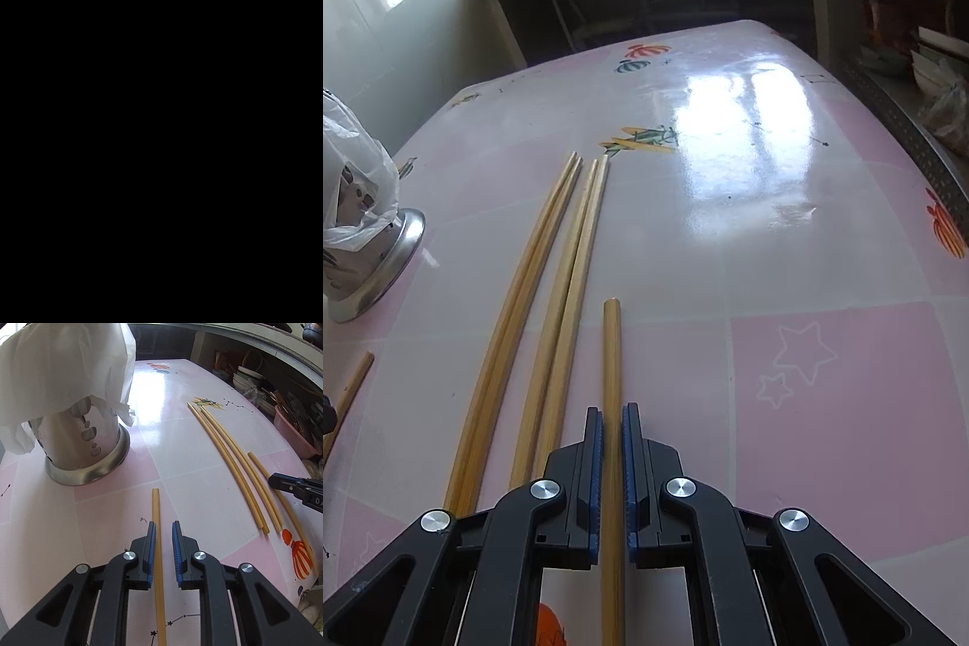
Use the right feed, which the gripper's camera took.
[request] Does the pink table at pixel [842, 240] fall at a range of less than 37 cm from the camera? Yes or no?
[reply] yes
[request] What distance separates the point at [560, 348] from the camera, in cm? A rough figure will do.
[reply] Around 15 cm.
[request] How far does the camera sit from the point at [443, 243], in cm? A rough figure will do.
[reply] Roughly 22 cm from the viewpoint.
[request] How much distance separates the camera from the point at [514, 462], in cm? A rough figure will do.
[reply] Its depth is about 12 cm.
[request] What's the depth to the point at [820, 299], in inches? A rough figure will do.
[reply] Roughly 5 in.
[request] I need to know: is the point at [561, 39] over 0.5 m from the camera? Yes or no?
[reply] yes
